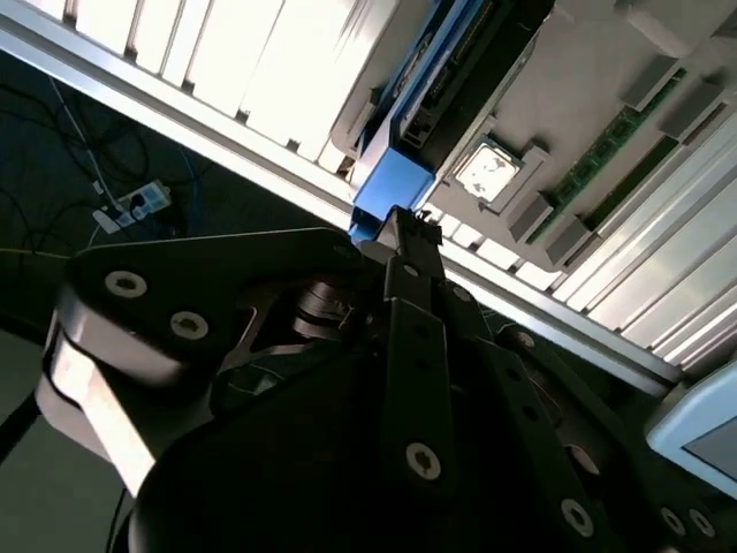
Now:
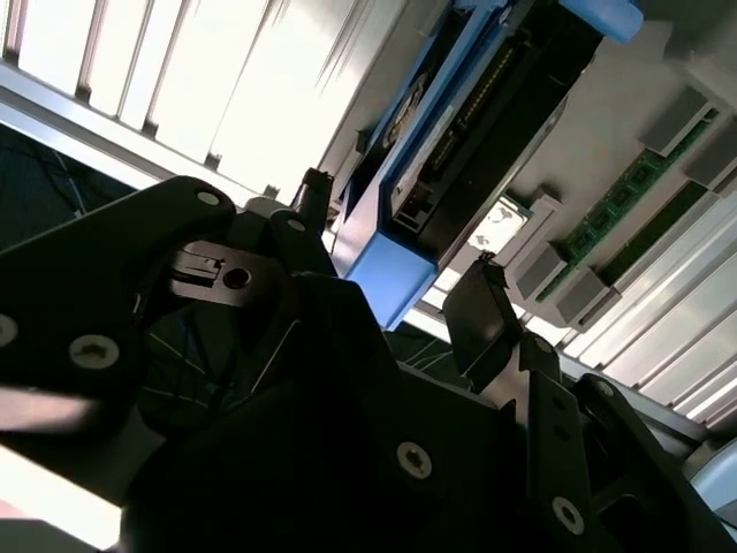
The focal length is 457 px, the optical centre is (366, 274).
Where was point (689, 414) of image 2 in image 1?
[666, 357]
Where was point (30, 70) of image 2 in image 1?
[85, 32]
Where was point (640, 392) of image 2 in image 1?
[622, 335]
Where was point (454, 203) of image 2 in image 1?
[447, 125]
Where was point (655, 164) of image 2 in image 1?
[633, 119]
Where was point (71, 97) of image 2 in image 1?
[121, 56]
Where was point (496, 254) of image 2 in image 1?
[491, 201]
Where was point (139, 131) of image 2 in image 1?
[179, 88]
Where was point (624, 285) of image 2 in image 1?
[608, 232]
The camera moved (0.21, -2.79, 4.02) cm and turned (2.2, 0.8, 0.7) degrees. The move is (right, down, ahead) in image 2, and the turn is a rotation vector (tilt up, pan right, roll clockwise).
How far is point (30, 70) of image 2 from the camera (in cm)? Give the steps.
Same point in image 1: (85, 32)
Lens distortion: small
Corrected for the turn = (85, 32) rotated by (-2.2, -0.8, -0.7) degrees = (79, 55)
Parallax in x = 79 - 30 = 49 px
Pixels from centre = 79 - 366 = -287 px
Depth = (focal length · move right - pixels from centre · move ahead) / parallax = (457 · 0.21 - (-287) · 4.02) / 49 = (95.97 - (-1153.74)) / 49 = 1249.71 / 49 = 25.5 cm
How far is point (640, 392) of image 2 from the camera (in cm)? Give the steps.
Same point in image 1: (622, 335)
Lens distortion: small
Corrected for the turn = (622, 335) rotated by (-2.2, -0.8, -0.7) degrees = (616, 349)
Parallax in y = 349 - 392 = -43 px
Pixels from centre = 349 - 274 = 75 px
Depth = (focal length · move down - pixels from centre · move ahead) / parallax = (457 · (-2.79) - 75 · 4.02) / (-43) = (-1275.03 - 301.5) / (-43) = -1576.53 / (-43) = 36.7 cm
